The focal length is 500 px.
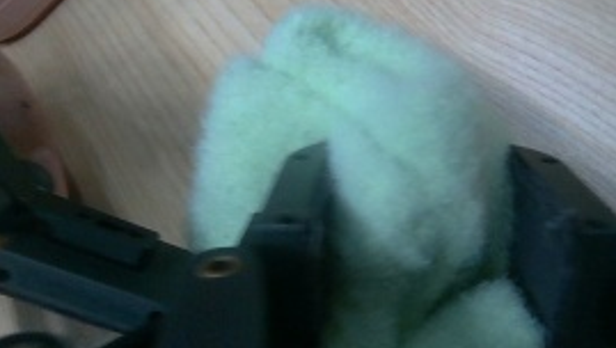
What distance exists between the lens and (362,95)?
8.7 cm

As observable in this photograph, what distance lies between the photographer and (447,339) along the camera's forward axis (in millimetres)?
75

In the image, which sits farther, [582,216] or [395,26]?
[395,26]

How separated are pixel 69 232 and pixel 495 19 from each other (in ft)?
0.36

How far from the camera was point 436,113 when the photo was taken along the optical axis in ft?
0.27

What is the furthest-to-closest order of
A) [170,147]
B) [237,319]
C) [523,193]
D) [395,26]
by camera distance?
[170,147] → [395,26] → [523,193] → [237,319]

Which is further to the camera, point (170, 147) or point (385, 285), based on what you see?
point (170, 147)

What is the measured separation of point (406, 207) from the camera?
0.254ft

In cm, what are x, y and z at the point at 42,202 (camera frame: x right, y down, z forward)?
(-4.3, 0.5, 8.8)

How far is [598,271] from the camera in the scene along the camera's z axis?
0.06m

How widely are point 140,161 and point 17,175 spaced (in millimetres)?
86

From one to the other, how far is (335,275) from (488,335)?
0.03 meters

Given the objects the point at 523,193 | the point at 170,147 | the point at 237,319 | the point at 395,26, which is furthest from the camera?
the point at 170,147

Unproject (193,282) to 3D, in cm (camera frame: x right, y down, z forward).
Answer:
(-1.4, 1.4, 6.5)

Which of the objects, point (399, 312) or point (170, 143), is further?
point (170, 143)

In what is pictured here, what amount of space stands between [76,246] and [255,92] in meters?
0.04

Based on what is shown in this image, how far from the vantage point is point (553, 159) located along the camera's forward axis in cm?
8.5

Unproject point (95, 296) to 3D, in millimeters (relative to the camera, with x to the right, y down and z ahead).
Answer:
(-32, 19, 81)

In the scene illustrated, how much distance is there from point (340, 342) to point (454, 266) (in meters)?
0.02

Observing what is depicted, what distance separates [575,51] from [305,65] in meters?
0.07

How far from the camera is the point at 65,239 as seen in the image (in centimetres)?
8.7

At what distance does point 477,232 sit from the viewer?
81 mm

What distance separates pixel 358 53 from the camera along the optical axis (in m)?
0.09
